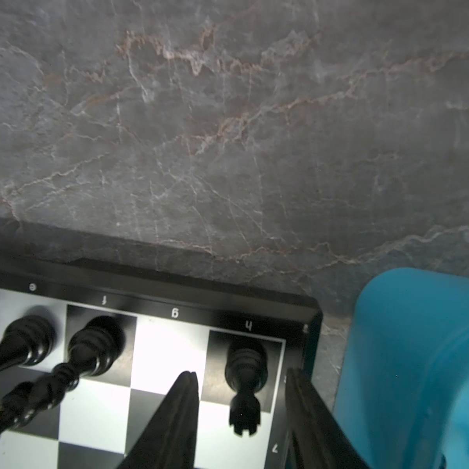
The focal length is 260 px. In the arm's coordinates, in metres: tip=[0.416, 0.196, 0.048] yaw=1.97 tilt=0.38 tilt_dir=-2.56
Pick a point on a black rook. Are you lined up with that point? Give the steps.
Black rook: at (246, 357)
Where the gripper would land: (236, 383)
Error right in the picture ≈ 0.003 m
Error up in the picture ≈ 0.002 m
Picture right, in the arm's axes = (cos(yaw), sin(yaw)) = (cos(1.97), sin(1.97)) = (-0.389, 0.921)
Picture up, in the arm's axes = (-sin(yaw), cos(yaw)) = (-0.921, -0.389)
Move = error right * picture right + error up * picture up = 0.003 * (-0.389, 0.921) + 0.002 * (-0.921, -0.389) = (-0.003, 0.002) m
New position = tip + move = (0.416, 0.196) + (-0.003, 0.002) = (0.413, 0.198) m
Distance to move = sqrt((-0.003)^2 + 0.002^2) = 0.004 m
Lined up (within 0.02 m)? 0.004 < 0.02, so yes
